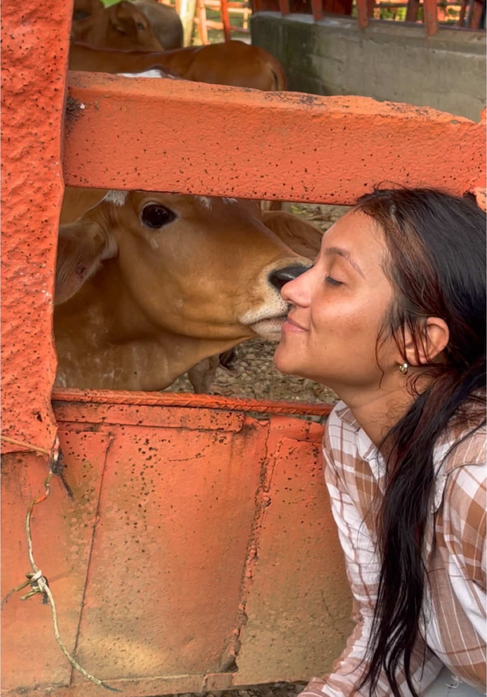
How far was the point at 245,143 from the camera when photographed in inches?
65.2

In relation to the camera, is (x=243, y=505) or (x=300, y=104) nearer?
(x=300, y=104)

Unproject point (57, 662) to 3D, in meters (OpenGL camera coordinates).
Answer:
(-0.49, -0.84, -2.09)

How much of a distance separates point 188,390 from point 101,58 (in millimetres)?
3519

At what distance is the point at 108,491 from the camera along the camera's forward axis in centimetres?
197

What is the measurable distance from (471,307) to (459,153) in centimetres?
51

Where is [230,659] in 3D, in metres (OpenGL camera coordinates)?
(-0.04, -0.88, -2.22)

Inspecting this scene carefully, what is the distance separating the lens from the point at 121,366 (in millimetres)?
2688

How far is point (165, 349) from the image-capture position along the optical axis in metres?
2.68

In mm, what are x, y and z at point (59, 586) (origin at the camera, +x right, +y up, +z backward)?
(-473, -611, -2018)

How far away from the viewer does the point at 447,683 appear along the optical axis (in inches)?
68.7

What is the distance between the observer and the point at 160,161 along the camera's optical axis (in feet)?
5.33

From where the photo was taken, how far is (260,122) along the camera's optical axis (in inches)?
64.9

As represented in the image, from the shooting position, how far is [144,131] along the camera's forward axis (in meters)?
1.61

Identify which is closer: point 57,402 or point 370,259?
point 370,259

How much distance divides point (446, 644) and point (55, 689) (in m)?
1.12

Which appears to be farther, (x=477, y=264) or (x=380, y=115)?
(x=380, y=115)

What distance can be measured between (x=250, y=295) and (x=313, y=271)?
0.70 meters

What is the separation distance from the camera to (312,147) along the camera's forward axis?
169 cm

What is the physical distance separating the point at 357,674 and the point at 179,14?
48.2 ft

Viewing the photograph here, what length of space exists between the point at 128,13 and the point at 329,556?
8820mm

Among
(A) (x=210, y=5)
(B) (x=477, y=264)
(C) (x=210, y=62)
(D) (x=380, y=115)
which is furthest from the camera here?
(A) (x=210, y=5)

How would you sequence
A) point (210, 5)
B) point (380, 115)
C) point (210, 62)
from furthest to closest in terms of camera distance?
point (210, 5), point (210, 62), point (380, 115)
